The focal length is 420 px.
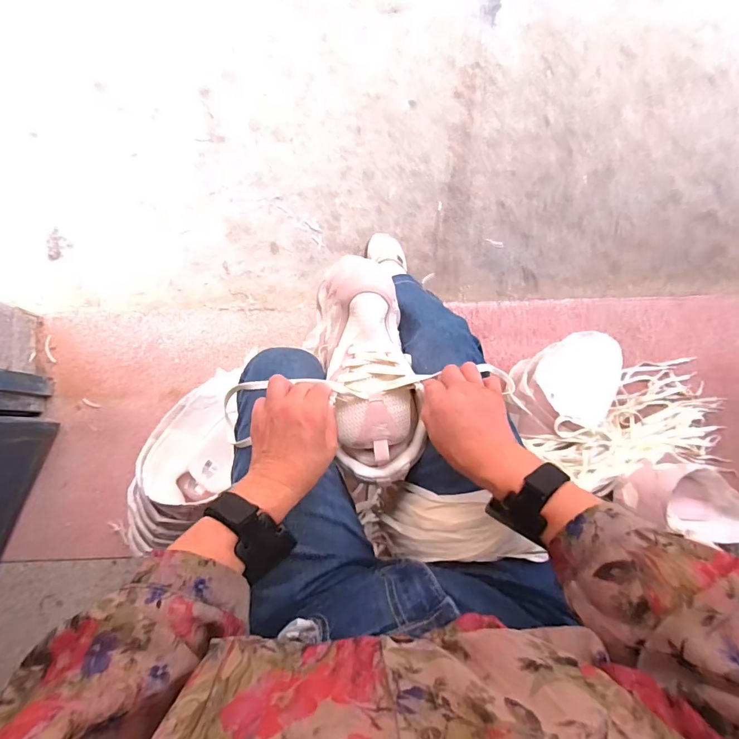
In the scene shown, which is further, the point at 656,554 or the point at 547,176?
the point at 547,176

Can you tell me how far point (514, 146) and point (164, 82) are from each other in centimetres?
89.5

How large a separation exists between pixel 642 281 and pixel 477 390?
2.704 feet

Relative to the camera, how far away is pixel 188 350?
0.897 metres

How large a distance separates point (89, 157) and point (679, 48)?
5.075 feet

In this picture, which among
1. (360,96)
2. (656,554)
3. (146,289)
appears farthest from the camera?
(360,96)

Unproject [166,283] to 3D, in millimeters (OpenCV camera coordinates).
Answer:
(-458, -195, 957)

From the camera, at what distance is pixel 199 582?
11.26 inches

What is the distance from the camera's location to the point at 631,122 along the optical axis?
1.045 meters

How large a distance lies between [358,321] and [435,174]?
707mm

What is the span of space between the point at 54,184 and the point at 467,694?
1.301 m

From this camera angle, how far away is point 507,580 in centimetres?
40.1

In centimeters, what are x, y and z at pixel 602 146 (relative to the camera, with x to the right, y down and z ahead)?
(57.0, -54.7, 103.6)

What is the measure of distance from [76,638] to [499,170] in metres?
1.142

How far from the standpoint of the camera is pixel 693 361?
92.8 cm

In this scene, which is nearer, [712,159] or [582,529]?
[582,529]

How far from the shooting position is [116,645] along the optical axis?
0.247m

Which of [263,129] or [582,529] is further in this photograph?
[263,129]

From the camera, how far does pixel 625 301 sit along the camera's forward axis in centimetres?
94.2

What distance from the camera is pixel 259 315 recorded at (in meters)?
0.922

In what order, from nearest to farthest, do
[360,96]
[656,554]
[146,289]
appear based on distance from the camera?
1. [656,554]
2. [146,289]
3. [360,96]

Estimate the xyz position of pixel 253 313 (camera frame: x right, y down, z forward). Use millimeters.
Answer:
(-252, -122, 921)

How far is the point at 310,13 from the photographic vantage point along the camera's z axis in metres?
1.107
